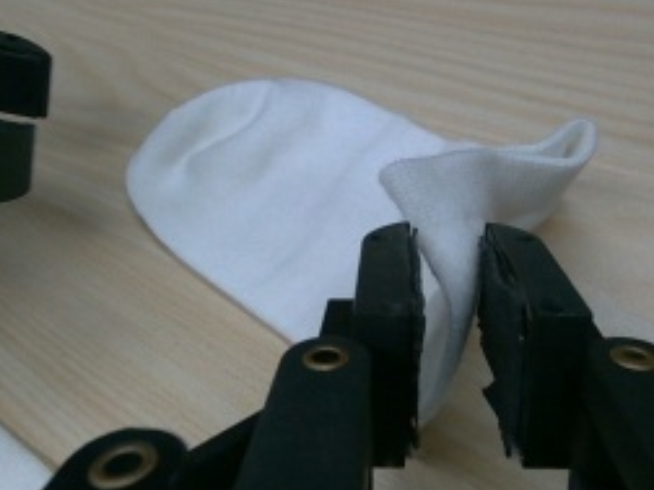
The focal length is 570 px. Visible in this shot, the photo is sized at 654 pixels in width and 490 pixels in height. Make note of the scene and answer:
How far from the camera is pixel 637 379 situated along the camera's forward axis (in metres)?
0.059

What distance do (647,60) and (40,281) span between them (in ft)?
0.707

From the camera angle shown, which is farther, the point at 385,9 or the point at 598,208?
the point at 385,9

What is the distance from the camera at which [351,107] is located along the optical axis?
0.193 meters

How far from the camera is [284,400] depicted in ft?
0.199

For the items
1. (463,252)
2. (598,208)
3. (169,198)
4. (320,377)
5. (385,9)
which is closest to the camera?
(320,377)

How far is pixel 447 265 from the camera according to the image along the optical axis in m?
0.093

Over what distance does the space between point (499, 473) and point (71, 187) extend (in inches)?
7.12

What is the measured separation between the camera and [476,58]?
0.199m

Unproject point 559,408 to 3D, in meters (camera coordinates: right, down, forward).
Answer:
(0.030, 0.021, 0.069)

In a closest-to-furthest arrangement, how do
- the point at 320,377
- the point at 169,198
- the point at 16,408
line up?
the point at 320,377, the point at 16,408, the point at 169,198

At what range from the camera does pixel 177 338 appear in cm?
17.1

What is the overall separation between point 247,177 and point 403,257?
0.119 meters

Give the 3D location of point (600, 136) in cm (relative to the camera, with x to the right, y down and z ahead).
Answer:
(8.5, -3.4, 16.5)

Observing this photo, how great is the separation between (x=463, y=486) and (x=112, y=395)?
100mm

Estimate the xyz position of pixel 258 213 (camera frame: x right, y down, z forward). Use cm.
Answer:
(-2.1, -1.0, 18.4)

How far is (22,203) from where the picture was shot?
22.6 cm

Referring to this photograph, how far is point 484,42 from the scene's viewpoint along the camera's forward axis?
0.202m

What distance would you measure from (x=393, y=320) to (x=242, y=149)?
5.57 inches

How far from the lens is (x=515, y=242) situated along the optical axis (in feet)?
0.283

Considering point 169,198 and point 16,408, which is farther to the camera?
point 169,198

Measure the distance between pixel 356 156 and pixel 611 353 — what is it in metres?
0.127

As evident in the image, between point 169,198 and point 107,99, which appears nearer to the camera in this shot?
point 169,198
